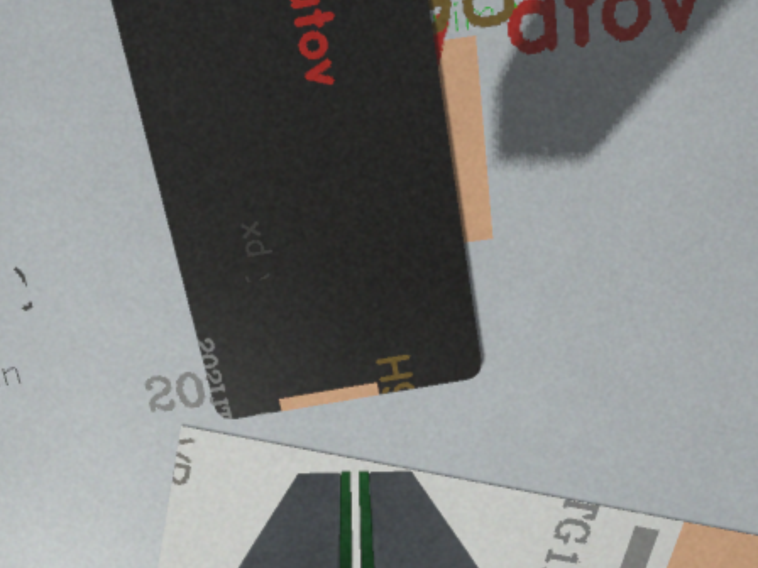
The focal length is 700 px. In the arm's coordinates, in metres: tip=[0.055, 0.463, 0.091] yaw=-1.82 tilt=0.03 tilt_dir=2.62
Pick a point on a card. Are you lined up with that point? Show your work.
Card: pixel (303, 163)
Spot straight below the gripper: (354, 398)
Gap right in the picture ≈ -0.009 m
Gap up in the picture ≈ 0.046 m
Picture right, in the arm's axes = (cos(yaw), sin(yaw)) = (cos(-1.82), sin(-1.82)) = (-0.247, -0.969)
Picture up, in the arm's axes = (-sin(yaw), cos(yaw)) = (0.969, -0.247)
Move = gap right × picture right + gap up × picture up = -0.009 × (-0.247, -0.969) + 0.046 × (0.969, -0.247) = (0.047, -0.003) m
Target = tip + move = (0.055, 0.463) + (0.047, -0.003) = (0.102, 0.460) m
Length of the move = √(0.047² + (-0.003)²) = 0.047 m
Lined up (within 0.02 m)? 0.047 ≥ 0.02, so no
